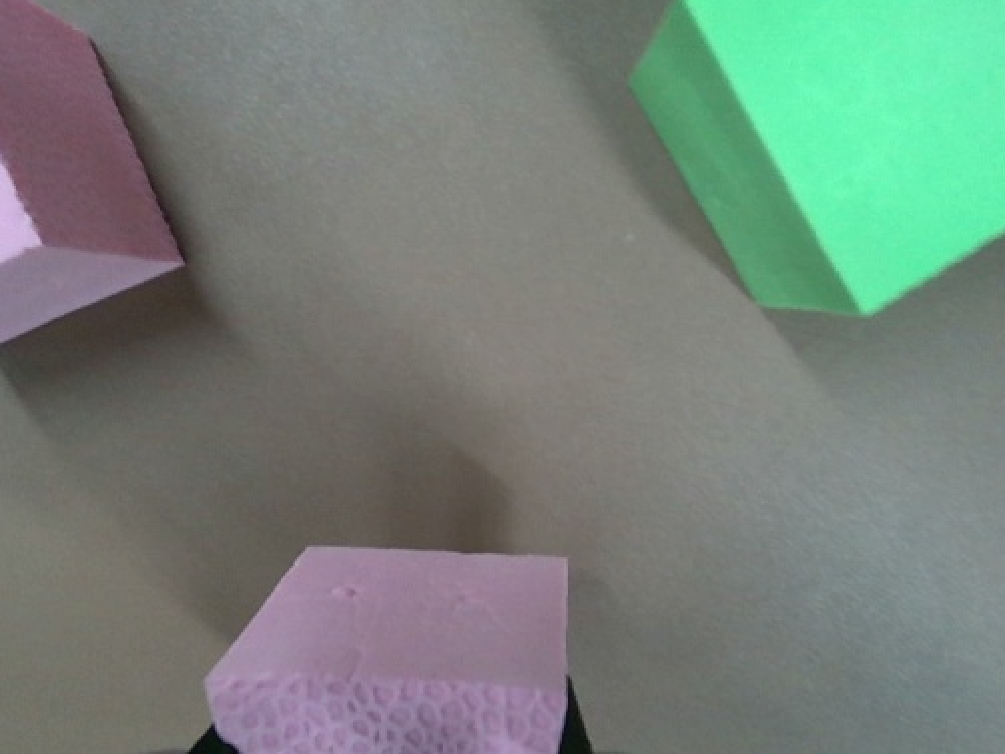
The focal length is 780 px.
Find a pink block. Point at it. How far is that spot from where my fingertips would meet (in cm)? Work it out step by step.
Where the fingertips would meet: at (406, 741), depth ≈ 16.4 cm
Pink block: at (390, 694), depth ≈ 12.2 cm
Forward = object depth - fingertip depth = 12.2 - 16.4 = -4.2 cm
Right of the fingertips ≈ 0.0 cm
Down from the fingertips ≈ -2.3 cm
Straight-line distance = sqrt(forward^2 + right^2 + down^2) = sqrt((-4.2)^2 + 0.0^2 + (-2.3)^2) = 4.8 cm
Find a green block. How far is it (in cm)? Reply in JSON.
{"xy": [865, 117], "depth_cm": 12.5}
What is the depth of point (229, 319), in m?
0.20
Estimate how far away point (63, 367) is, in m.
0.21
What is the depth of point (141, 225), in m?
0.18
